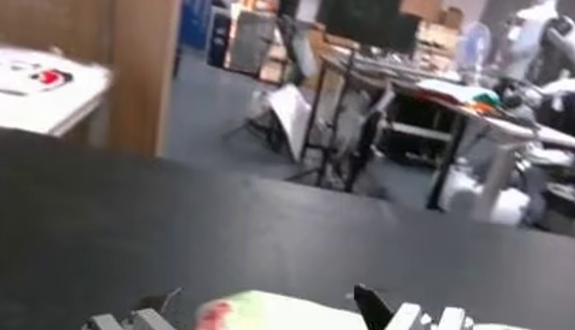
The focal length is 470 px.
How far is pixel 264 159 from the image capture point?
324.9cm

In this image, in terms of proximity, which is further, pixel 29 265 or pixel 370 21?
pixel 370 21

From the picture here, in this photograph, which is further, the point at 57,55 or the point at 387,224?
the point at 57,55

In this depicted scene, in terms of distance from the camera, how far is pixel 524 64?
2774mm

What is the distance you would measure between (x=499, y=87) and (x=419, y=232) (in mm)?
2587

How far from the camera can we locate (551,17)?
2638 millimetres

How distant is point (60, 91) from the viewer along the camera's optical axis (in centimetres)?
80.6

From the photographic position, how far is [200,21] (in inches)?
273.61

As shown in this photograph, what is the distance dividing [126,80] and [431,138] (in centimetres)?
332.0

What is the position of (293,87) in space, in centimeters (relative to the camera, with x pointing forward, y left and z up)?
(365.4, -4.1, 59.9)

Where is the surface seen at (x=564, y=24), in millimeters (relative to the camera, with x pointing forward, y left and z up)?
(2616, -1469, 743)

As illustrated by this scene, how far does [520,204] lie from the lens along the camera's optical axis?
2.812 metres

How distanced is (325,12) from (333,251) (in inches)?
109.86

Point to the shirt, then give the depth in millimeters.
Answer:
(295, 322), 301 millimeters

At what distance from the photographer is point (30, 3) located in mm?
1220

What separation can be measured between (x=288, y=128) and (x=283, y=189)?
267.4 cm

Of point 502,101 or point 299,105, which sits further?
point 299,105

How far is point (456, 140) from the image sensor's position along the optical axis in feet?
8.162
